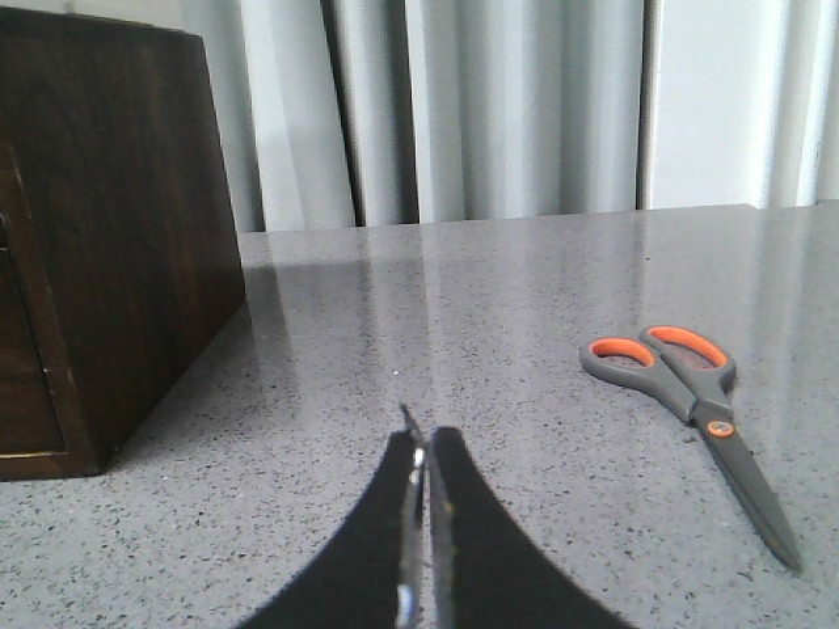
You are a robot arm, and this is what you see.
(1) Sliding the drawer at (x=28, y=416) straight sideways out of the frame, which way is the shorter trip, right or left?
Solution: Left.
(2) If the photo were flipped horizontally, which side would the scissors at (x=677, y=366) be on, left or right?
Solution: Left.
